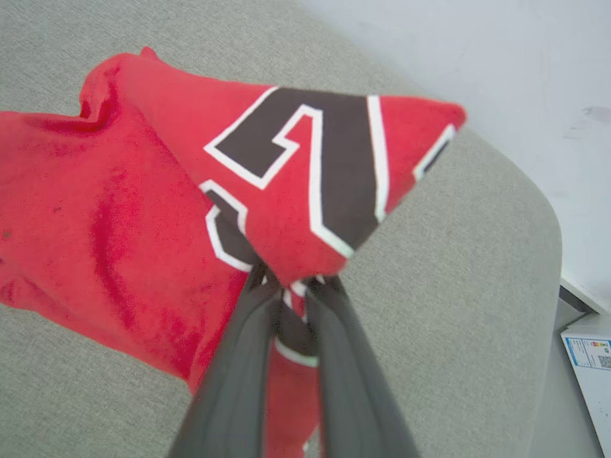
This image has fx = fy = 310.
How far is the surface at (55, 388) away from the surface at (5, 409)? Tell me briefly. 1.1 inches
Camera-to-surface at (5, 409) range? Tell me briefly. Somewhere near 6.4 inches.
What's the additional depth of the surface at (568, 151) compared with the surface at (508, 367)? Answer in a sentence. Depth difference is 8.4 inches.
How far back from the lens is the surface at (541, 94)? Tell me briefly. Approximately 17.7 inches.
Estimate the distance between the camera and the surface at (513, 405). Tell me briefly. Close to 10.9 inches.
From the camera, how far is the surface at (514, 41)? Tell me briefly. Looks like 16.2 inches.
How far into the scene is the surface at (55, 388), counting from the camera? Tell me briefly. Depth: 6.7 inches.
